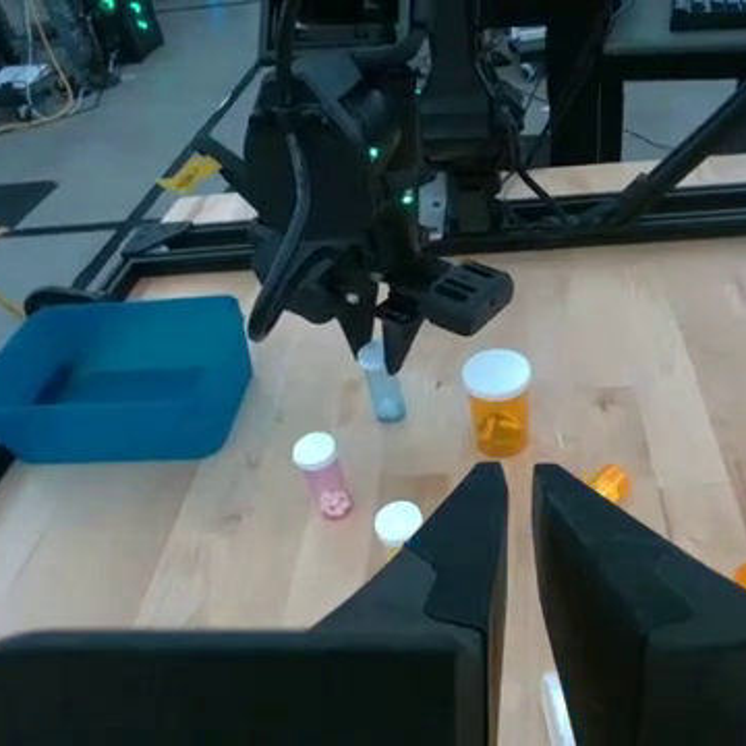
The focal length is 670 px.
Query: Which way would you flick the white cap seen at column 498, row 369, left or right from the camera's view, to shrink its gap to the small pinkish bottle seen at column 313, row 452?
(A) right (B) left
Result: B
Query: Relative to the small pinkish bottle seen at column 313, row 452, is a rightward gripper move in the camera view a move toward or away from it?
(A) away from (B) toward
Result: A
